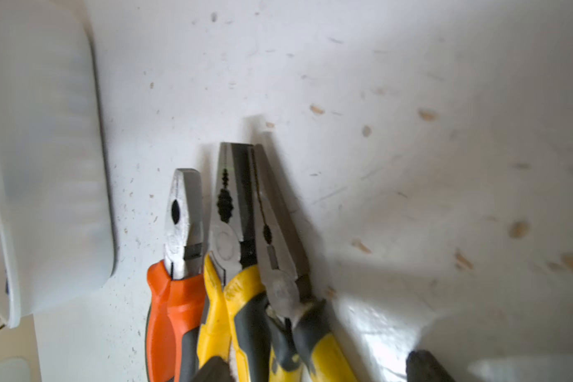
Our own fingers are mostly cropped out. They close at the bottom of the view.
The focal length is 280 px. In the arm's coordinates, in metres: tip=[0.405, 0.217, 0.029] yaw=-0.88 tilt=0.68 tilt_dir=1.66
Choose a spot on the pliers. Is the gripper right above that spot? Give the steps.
Pliers: at (173, 275)
Going straight down, the gripper lands at: (332, 355)
Offset right in the picture ≈ -0.103 m
Offset up in the picture ≈ 0.011 m
Picture right, in the arm's axes = (cos(yaw), sin(yaw)) = (cos(-0.88), sin(-0.88)) = (0.637, -0.771)
Picture up, in the arm's axes = (-sin(yaw), cos(yaw)) = (0.771, 0.637)
Move = offset right * picture right + offset up * picture up = -0.103 * (0.637, -0.771) + 0.011 * (0.771, 0.637) = (-0.057, 0.086) m
Goal = tip + move = (0.405, 0.217) + (-0.057, 0.086) = (0.348, 0.303) m
Distance to move = sqrt((-0.057)^2 + 0.086^2) = 0.103 m
Lined up (within 0.02 m)? 0.103 >= 0.02, so no
